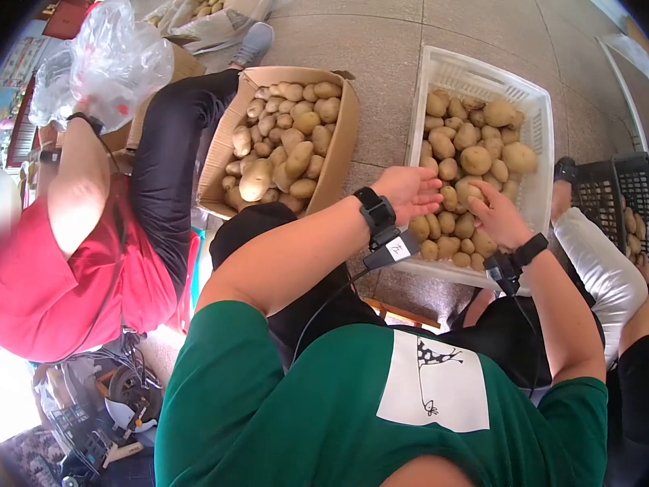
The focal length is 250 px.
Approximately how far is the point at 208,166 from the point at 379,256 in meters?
0.51

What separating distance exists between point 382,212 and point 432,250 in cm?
23.3

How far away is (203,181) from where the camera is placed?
57.8 cm

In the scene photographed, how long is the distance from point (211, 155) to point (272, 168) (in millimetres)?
173

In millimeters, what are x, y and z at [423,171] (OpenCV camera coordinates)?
(136, -100, 314)

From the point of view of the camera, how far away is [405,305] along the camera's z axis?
0.68 m

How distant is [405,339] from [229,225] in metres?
0.29

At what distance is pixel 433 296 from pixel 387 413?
21.55 inches

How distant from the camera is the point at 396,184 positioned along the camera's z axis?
0.945ft

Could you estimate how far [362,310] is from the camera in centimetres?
42.1

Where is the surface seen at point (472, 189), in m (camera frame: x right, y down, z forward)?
(0.246, -0.094, 0.358)

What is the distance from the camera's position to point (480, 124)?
1.588 feet

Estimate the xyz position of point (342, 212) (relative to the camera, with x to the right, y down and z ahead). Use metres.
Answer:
(0.020, -0.036, 0.287)

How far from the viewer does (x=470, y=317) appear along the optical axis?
0.54 metres

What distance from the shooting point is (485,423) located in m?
0.15

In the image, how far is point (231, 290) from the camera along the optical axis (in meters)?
0.26

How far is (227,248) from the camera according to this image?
0.35 meters

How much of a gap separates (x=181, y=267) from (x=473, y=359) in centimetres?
57.4
